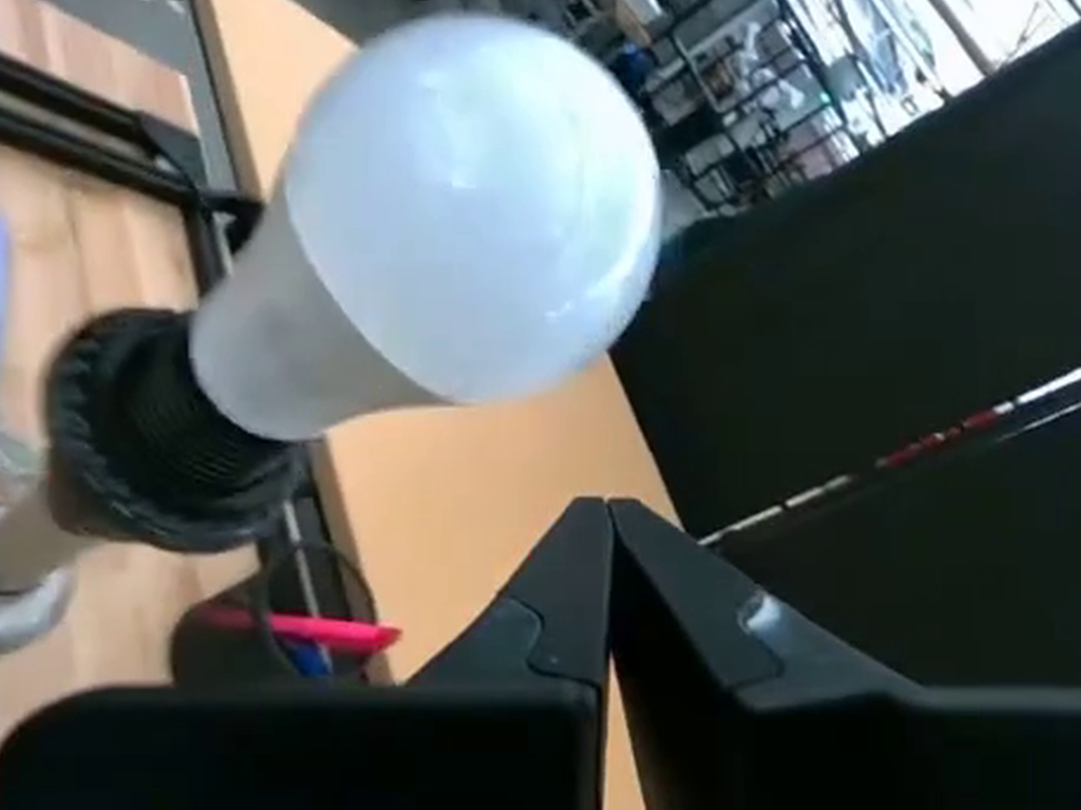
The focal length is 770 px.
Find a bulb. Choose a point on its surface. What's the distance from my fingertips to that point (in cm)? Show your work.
Where the fingertips would meet: pixel (606, 519), depth ≈ 10.9 cm
Bulb: pixel (436, 283), depth ≈ 11.0 cm
Forward = object depth - fingertip depth = 11.0 - 10.9 = 0.1 cm
Right of the fingertips ≈ -2.4 cm
Down from the fingertips ≈ -3.4 cm
Distance = sqrt(forward^2 + right^2 + down^2) = sqrt(0.1^2 + (-2.4)^2 + (-3.4)^2) = 4.2 cm
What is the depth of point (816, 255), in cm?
124.6
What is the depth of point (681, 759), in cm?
6.9
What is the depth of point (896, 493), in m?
1.107
